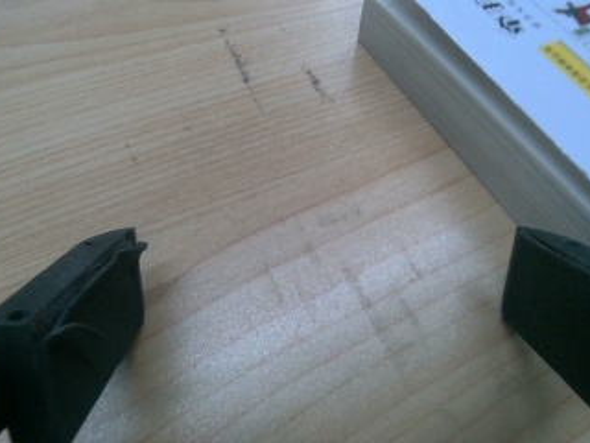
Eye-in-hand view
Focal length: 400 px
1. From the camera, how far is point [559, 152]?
Roughly 0.093 metres
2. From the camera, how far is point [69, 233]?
Roughly 0.106 metres
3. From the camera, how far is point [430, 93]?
Roughly 0.121 metres
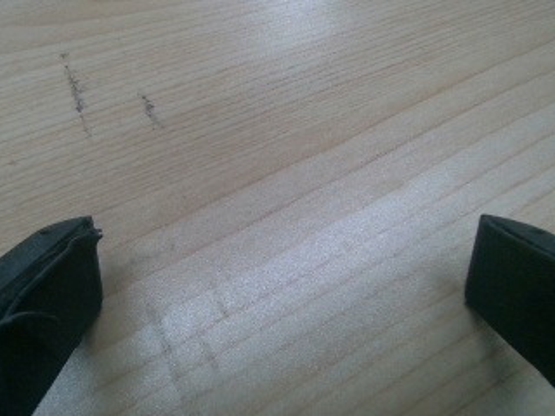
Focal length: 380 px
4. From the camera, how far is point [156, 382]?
Roughly 0.085 metres
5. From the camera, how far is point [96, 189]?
Roughly 0.105 metres
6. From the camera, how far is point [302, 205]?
Roughly 0.109 metres
